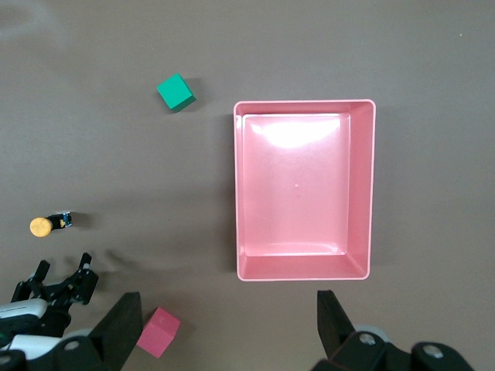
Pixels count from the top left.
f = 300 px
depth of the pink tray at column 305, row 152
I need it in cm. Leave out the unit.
61.3
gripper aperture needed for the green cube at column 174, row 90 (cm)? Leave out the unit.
4.9
